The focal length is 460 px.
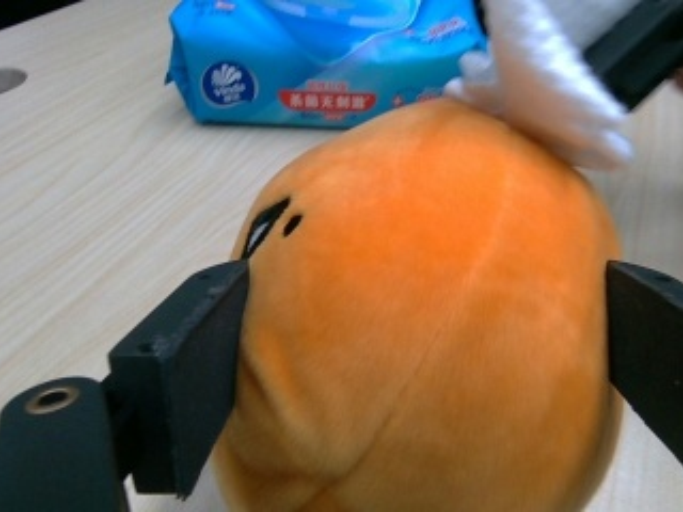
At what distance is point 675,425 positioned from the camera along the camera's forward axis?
0.229 ft

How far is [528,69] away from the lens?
3.45 inches

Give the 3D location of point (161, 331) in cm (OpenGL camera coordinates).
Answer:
(-2.6, -1.1, -7.0)

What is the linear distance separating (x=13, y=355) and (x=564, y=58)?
22.5cm

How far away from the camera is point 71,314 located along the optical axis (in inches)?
8.45

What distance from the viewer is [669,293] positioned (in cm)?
7.2

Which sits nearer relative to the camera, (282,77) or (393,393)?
(393,393)

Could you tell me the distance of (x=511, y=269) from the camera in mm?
86

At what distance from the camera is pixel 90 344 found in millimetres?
203

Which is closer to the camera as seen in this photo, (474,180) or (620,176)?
(474,180)

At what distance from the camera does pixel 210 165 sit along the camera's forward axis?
29.0 centimetres

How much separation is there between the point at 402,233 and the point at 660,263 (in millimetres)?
209

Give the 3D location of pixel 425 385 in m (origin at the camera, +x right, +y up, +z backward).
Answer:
(0.013, -0.020, -0.070)

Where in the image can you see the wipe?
(549,97)

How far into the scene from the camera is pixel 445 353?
7.1cm

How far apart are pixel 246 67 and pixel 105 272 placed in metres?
0.14

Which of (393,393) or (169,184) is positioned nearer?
(393,393)

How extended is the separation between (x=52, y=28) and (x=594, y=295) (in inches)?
20.61
